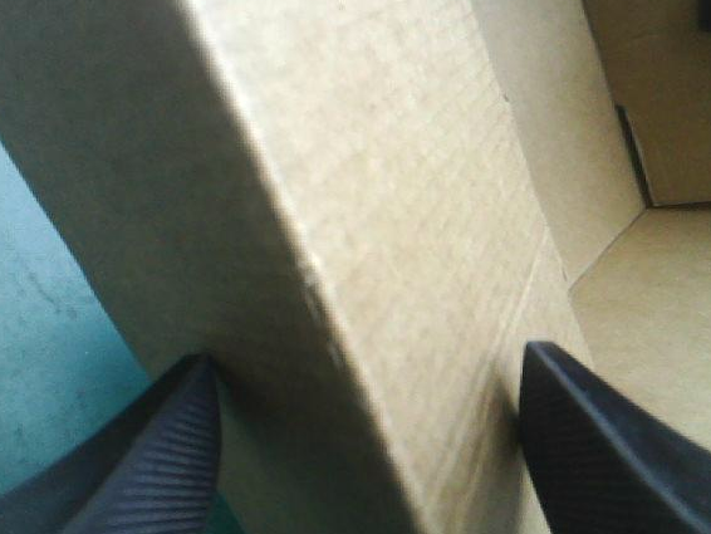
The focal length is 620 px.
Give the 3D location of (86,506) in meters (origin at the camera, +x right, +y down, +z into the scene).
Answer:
(-0.030, 0.027, 0.073)

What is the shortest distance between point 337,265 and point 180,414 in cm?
3.5

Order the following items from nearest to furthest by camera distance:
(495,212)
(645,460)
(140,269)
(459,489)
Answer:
(645,460)
(459,489)
(140,269)
(495,212)

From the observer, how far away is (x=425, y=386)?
10.4 centimetres

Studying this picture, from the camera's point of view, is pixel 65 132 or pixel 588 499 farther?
pixel 65 132

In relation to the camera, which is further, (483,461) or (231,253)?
(483,461)

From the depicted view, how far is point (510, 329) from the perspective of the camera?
14.3 centimetres

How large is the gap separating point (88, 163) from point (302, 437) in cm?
6.5

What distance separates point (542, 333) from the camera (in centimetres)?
16.2

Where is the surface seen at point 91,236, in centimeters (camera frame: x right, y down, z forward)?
(-6.0, -0.7, 14.2)

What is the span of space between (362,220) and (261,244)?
0.018 meters

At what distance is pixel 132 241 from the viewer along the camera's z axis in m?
0.124

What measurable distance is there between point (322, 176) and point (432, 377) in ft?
0.132

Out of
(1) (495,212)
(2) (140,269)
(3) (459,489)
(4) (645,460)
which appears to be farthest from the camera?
(1) (495,212)

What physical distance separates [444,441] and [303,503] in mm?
40

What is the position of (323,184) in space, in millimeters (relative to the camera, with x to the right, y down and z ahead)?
(-5, -12, 90)

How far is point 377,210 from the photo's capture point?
0.334 feet

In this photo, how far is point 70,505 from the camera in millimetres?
74

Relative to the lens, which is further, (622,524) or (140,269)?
(140,269)

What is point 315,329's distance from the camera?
3.50 inches

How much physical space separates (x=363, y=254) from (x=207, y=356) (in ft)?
0.135

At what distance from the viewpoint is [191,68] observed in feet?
0.256

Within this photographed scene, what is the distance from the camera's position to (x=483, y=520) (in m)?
0.112
